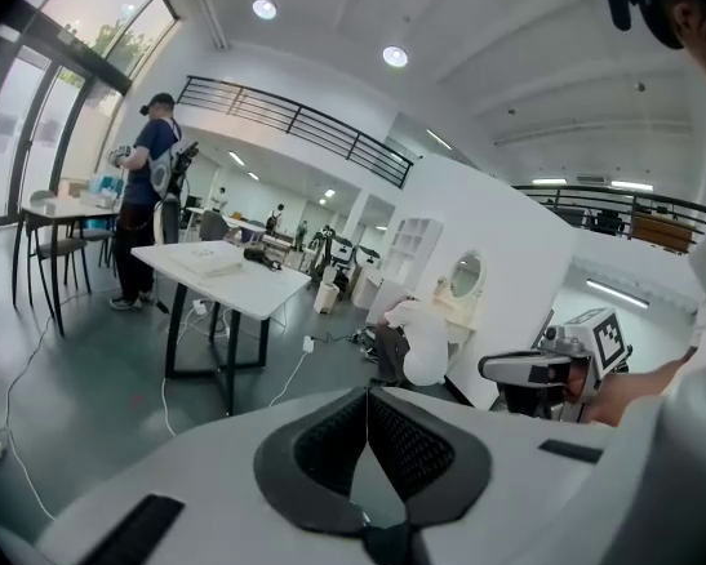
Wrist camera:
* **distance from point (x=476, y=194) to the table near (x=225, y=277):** 124.6 in
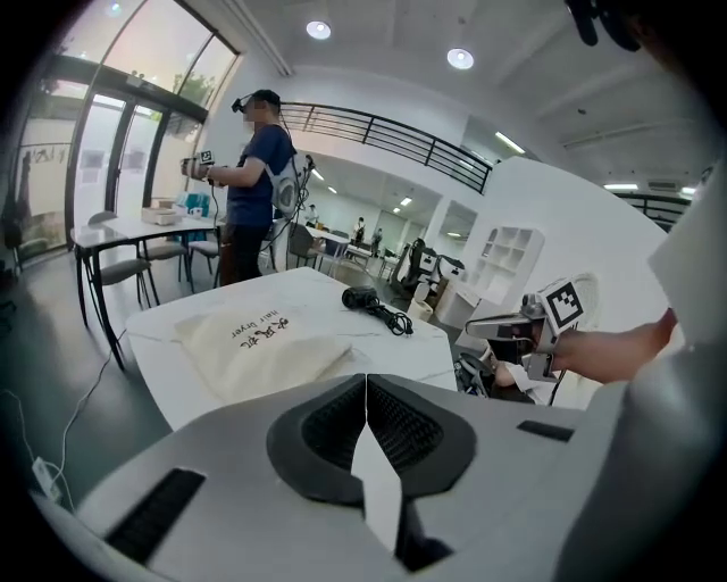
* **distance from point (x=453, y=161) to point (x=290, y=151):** 167.9 in
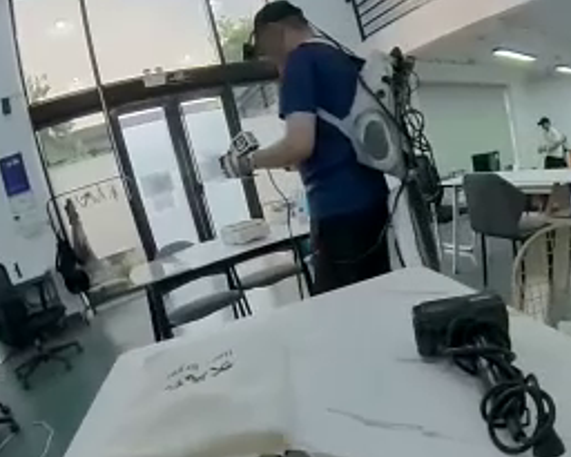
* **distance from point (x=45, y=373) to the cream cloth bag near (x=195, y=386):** 115.9 in
